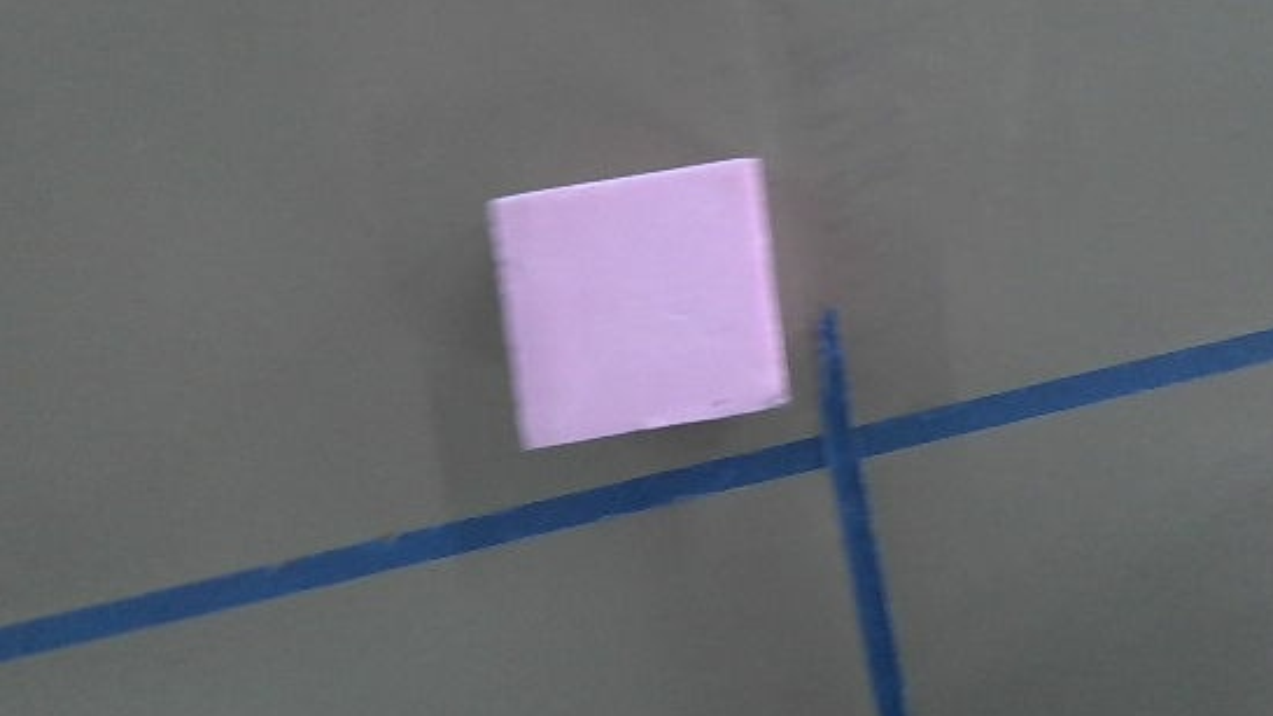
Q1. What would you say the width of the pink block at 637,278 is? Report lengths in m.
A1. I'd estimate 0.063 m.

